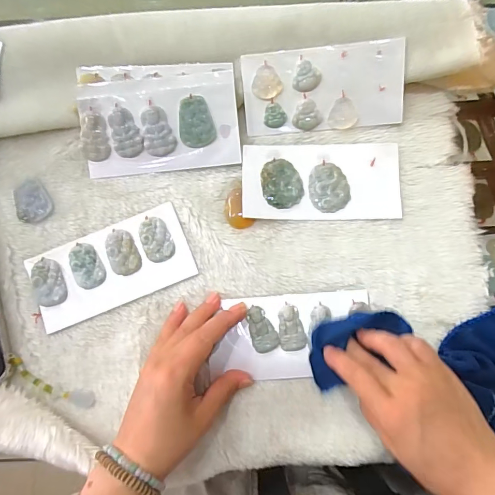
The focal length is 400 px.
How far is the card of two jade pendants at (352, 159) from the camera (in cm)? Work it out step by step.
Endpoints: (241, 184), (399, 181)
True size ≈ 15.6 cm
Size in pixels = √((399 - 241)² + (184 - 181)²) = 158 px
Distance = focal length · true size / size in pixels = 400 · 15.6 / 158 = 39.5 cm
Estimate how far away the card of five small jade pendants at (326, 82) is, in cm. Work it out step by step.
Endpoints: (243, 96), (404, 80)
True size ≈ 15.9 cm
Size in pixels = √((404 - 243)² + (96 - 80)²) = 162 px
Distance = focal length · true size / size in pixels = 400 · 15.9 / 162 = 39.3 cm
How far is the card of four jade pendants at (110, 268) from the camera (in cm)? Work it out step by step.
Endpoints: (36, 298), (186, 238)
True size ≈ 15.8 cm
Size in pixels = √((186 - 36)² + (298 - 238)²) = 162 px
Distance = focal length · true size / size in pixels = 400 · 15.8 / 162 = 39.0 cm
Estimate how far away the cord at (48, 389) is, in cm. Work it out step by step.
Endpoints: (8, 363), (94, 405)
True size ≈ 9.0 cm
Size in pixels = √((94 - 8)² + (405 - 363)²) = 96 px
Distance = focal length · true size / size in pixels = 400 · 9.0 / 96 = 37.5 cm
